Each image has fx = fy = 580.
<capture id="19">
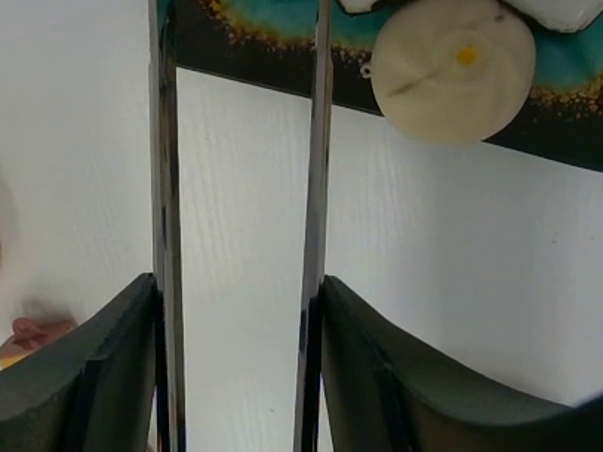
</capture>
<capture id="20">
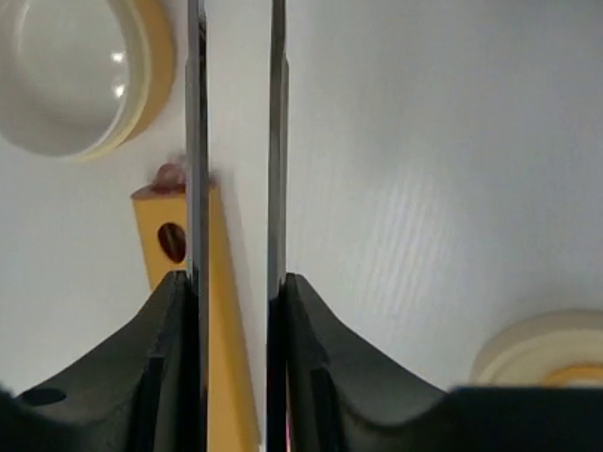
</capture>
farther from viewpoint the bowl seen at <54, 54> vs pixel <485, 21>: bowl seen at <54, 54>
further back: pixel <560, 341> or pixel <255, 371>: pixel <255, 371>
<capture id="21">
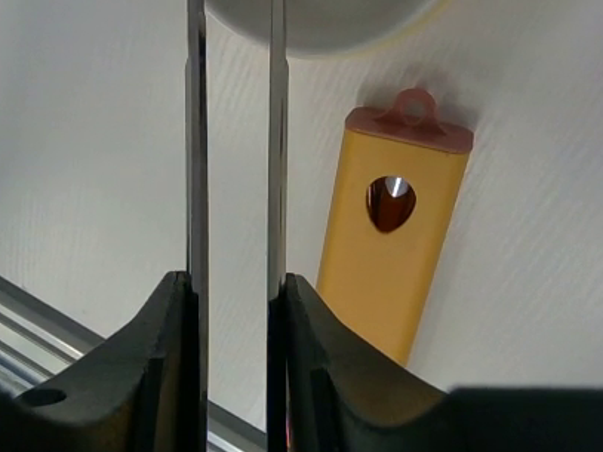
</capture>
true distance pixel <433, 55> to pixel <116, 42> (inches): 5.9
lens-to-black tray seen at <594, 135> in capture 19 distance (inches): 9.3
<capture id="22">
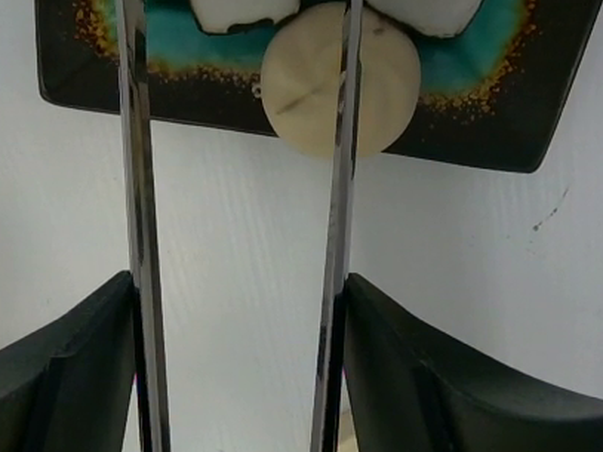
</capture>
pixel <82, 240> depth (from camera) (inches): 11.3
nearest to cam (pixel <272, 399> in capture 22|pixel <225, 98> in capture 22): pixel <225, 98> in capture 22
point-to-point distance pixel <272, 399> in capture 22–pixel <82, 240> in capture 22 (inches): 5.3
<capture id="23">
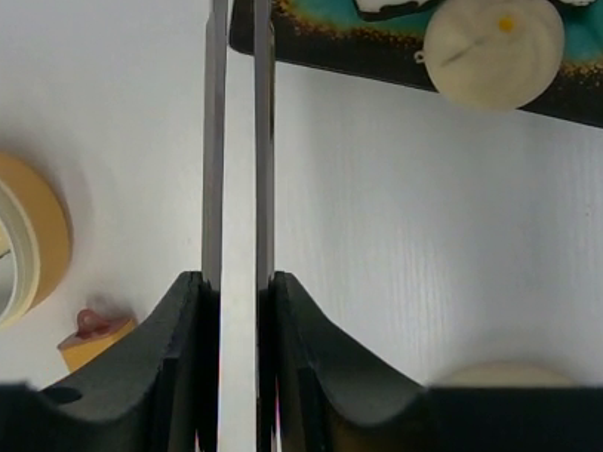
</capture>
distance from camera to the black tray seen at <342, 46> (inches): 11.4
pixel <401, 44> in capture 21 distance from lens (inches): 9.5
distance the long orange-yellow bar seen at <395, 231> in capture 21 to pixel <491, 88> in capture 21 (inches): 2.7
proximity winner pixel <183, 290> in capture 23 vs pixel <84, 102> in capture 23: pixel <183, 290> in capture 23
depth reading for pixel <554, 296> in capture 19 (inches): 11.6
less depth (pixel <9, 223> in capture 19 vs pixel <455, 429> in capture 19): pixel <455, 429> in capture 19
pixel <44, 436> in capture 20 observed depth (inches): 1.7
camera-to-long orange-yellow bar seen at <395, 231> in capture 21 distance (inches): 9.9
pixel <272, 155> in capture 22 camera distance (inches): 10.4
